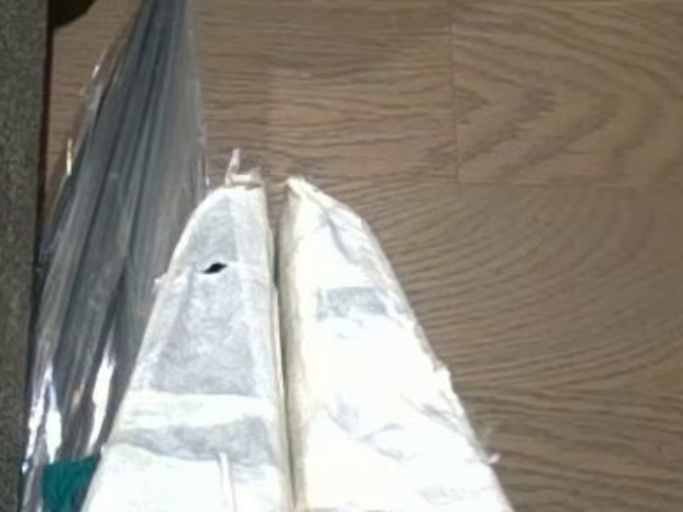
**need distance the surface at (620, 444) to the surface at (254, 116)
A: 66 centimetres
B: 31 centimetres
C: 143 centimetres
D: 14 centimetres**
B

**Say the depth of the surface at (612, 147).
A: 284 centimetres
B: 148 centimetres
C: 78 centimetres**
C

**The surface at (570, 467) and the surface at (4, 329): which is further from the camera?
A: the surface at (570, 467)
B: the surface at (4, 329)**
A

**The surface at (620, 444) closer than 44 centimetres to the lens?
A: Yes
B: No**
B

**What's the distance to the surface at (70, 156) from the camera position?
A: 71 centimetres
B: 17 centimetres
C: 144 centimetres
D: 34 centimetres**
A

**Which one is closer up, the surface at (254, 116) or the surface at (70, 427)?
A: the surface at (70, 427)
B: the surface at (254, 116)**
A

